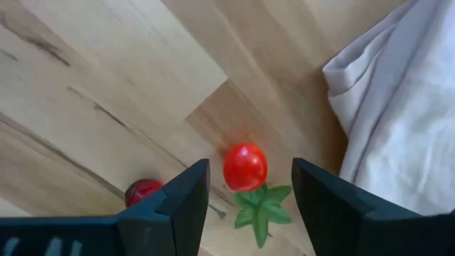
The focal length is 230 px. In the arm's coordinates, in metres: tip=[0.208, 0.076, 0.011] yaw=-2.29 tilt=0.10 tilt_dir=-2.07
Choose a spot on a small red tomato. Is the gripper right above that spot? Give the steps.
Small red tomato: at (244, 163)
Going straight down, the gripper lands at: (249, 154)
Error right in the image ≈ -0.002 m
Error up in the image ≈ -0.004 m
Image right, in the arm's axes = (cos(yaw), sin(yaw)) = (cos(-2.29), sin(-2.29)) = (-0.659, -0.752)
Image up, in the arm's axes = (-sin(yaw), cos(yaw)) = (0.752, -0.659)
Move = error right · image right + error up · image up = -0.002 · (-0.659, -0.752) + (-0.004) · (0.752, -0.659) = (-0.002, 0.004) m
Goal = tip + move = (0.208, 0.076) + (-0.002, 0.004) = (0.206, 0.080) m
Distance to move = √((-0.002)² + 0.004²) = 0.004 m
Lined up (within 0.02 m)? 0.004 < 0.02, so yes
